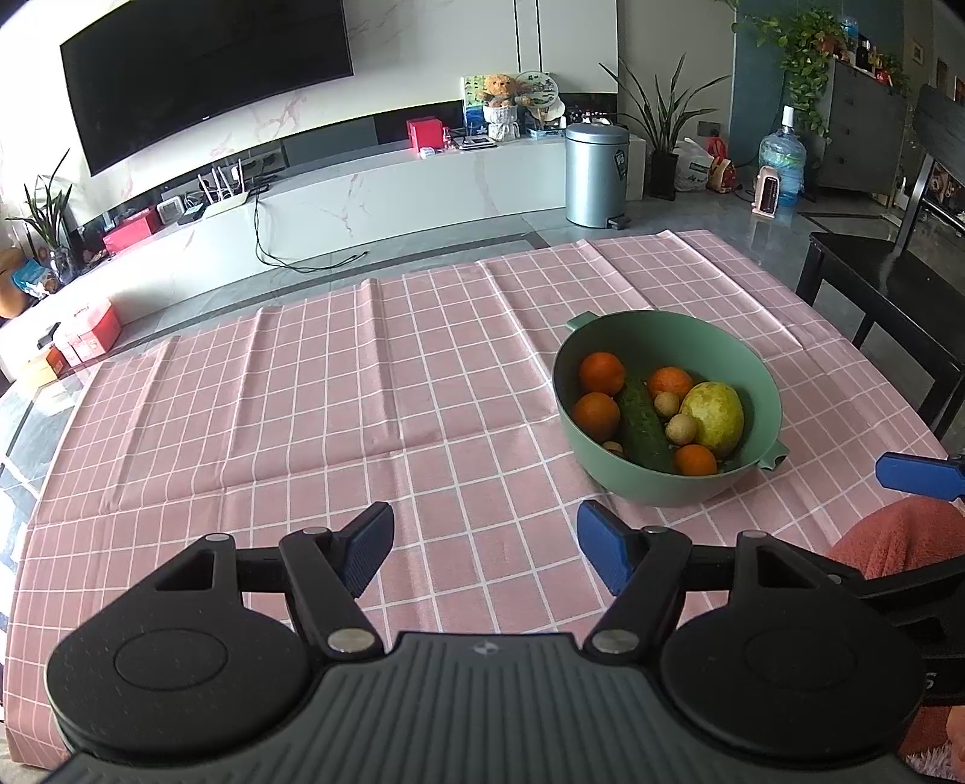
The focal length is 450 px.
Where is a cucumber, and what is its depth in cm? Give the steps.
Location: (646, 423)
Edge pixels: (615, 438), (660, 420)
Span in pixels = sqrt((660 - 615)**2 + (438 - 420)**2) = 48 px
Physical span ~ 4.1 cm
Distance = focal length * physical span / span in pixels = 450 * 4.1 / 48 = 38.4 cm
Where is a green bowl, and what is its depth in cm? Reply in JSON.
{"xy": [604, 477], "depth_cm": 32.7}
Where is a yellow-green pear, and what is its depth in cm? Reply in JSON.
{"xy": [713, 418], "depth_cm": 34.0}
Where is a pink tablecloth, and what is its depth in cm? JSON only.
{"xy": [302, 423], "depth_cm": 45.0}
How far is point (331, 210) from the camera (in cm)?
155.5
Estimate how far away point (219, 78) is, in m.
1.138
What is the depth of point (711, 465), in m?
0.326
